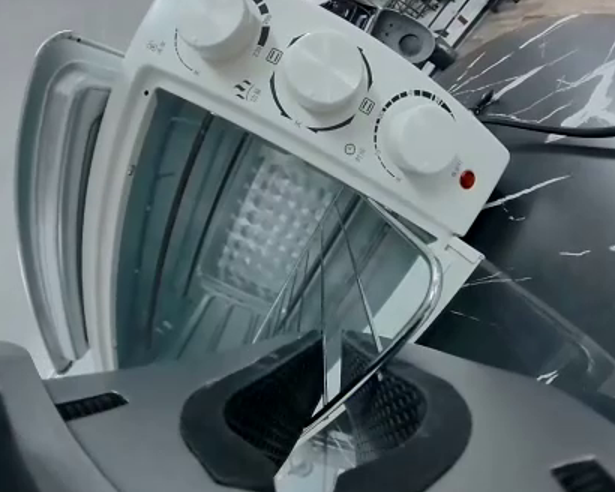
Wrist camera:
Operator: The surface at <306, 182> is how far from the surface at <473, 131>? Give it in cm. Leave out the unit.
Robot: 27.6
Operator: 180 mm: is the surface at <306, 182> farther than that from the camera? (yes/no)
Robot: Yes
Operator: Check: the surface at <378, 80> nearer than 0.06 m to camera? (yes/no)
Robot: No
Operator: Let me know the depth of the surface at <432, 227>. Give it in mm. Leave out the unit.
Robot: 136
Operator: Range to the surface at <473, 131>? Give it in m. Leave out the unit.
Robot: 0.104
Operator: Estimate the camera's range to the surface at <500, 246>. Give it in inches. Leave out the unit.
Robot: 4.9
